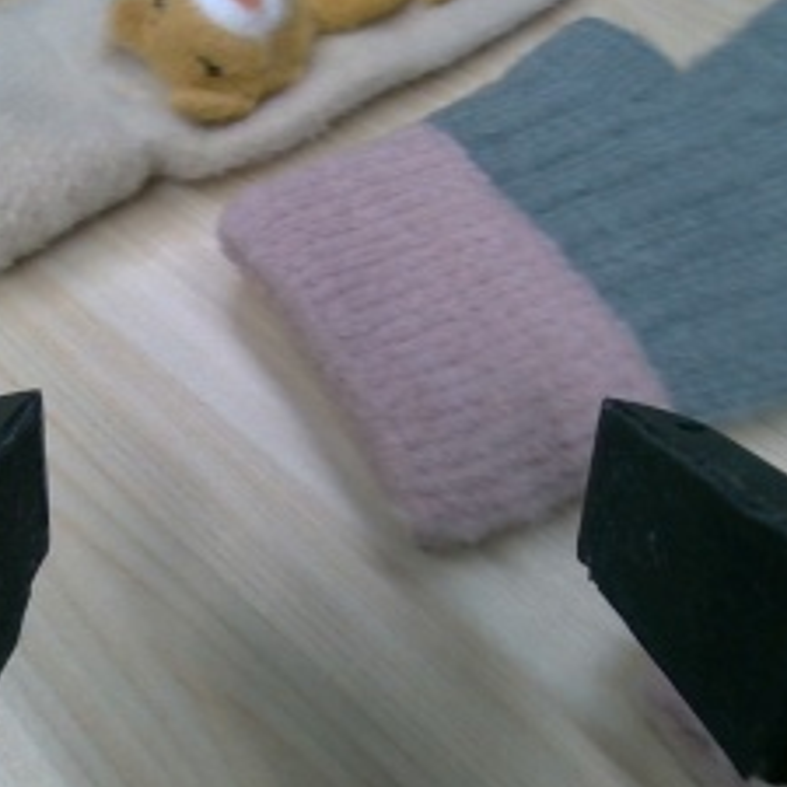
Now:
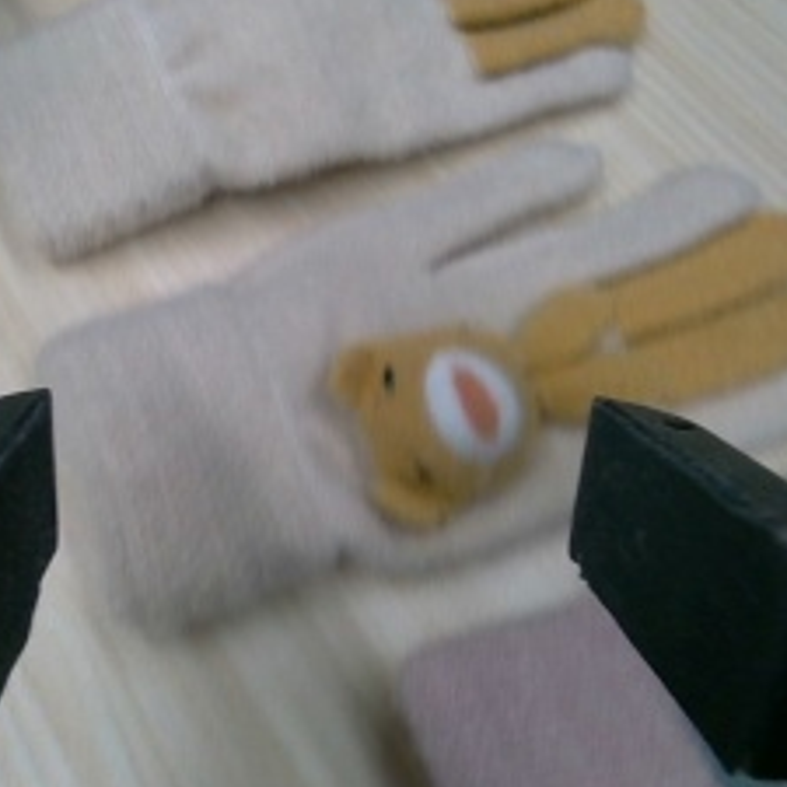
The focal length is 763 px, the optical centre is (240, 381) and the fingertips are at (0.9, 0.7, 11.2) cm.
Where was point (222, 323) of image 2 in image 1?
[7, 23]
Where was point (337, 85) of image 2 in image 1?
out of view
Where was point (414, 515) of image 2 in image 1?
[210, 105]
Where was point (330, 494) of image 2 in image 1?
[132, 118]
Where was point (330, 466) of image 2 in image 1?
[127, 99]
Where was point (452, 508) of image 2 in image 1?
[247, 95]
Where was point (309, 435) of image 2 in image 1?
[105, 84]
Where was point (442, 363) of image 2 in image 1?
out of view
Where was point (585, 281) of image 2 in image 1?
out of view
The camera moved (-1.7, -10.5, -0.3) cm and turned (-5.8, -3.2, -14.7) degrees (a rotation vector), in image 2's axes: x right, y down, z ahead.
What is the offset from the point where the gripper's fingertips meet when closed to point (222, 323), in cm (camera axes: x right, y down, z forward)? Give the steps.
Same point in image 1: (7, 23)
Lens distortion: small
Corrected for the turn = (7, 23) rotated by (5.8, 3.2, 14.7) degrees = (153, -116)
Disparity in y = -116 - 323 = -439 px
Pixels from centre = -116 - 381 = -497 px
Depth = (focal length · move down - pixels from centre · move ahead) / disparity = (763 · (-10.5) - (-497) · (-0.3)) / (-439) = (-8011.5 - 149.1) / (-439) = -8160.6 / (-439) = 18.6 cm
Right of the camera = (x - centre x) · depth / focal length = (222 - 240) · 18.6 / 763 = -0.4 cm
Down from the camera = (y - centre y) · depth / focal length = (323 - 381) · 18.6 / 763 = -1.4 cm
From the fingertips = (right, down, depth) - fingertips = (-0.4, -1.4, 18.6) - (0.9, 0.7, 11.2) = (-1.3, -2.1, 7.4) cm
Would the fingertips close on that exact spot? no
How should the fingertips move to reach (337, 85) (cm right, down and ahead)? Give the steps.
Same point in image 1: out of view, so can't triangulate
Estimated depth ≈ 20.5 cm
Right of the camera = (x - centre x) · depth / focal length = (337 - 240) · 20.5 / 763 = 2.6 cm
Down from the camera = (y - centre y) · depth / focal length = (85 - 381) · 20.5 / 763 = -8.0 cm
From the fingertips = (right, down, depth) - fingertips = (2.6, -8.0, 20.5) - (0.9, 0.7, 11.2) = (1.7, -8.7, 9.3) cm
Would the fingertips close on that exact spot? no
